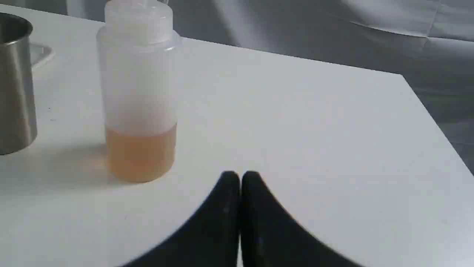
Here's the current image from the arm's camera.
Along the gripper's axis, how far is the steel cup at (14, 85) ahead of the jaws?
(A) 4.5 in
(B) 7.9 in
B

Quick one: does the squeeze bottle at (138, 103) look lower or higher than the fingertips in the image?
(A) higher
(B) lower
A

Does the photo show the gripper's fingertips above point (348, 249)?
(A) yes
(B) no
A

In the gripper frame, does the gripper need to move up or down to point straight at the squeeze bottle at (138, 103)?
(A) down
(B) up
A

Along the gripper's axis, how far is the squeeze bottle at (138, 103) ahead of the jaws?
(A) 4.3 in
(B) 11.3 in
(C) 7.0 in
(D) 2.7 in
C

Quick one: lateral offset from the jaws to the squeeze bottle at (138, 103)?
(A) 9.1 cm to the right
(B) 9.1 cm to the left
B

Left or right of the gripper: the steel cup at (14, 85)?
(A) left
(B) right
A

